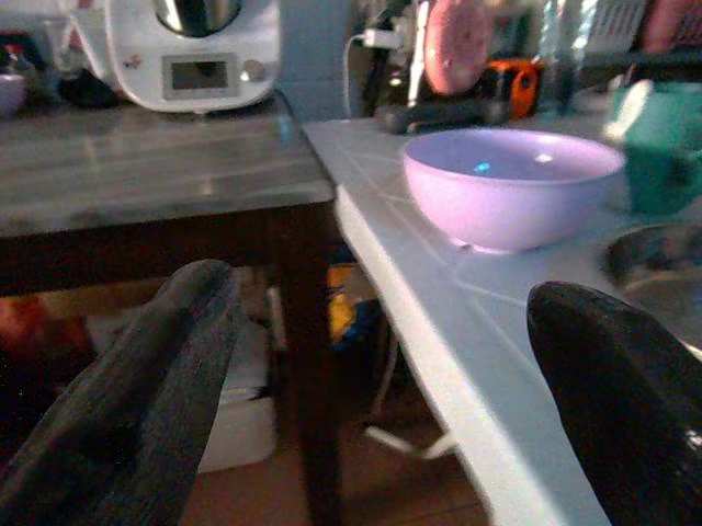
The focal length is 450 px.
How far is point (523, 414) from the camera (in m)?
0.183
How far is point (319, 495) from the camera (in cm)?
74.8
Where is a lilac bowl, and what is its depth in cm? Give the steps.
Location: (506, 191)
Edges: (410, 190), (607, 190)
Span in pixels = 607 - 410 = 197 px
Real span: about 11.7 cm
Depth = focal length * real span / span in pixels = 450 * 11.7 / 197 = 26.7 cm
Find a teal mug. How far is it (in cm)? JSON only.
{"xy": [654, 117], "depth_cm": 31.5}
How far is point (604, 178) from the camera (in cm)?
24.9
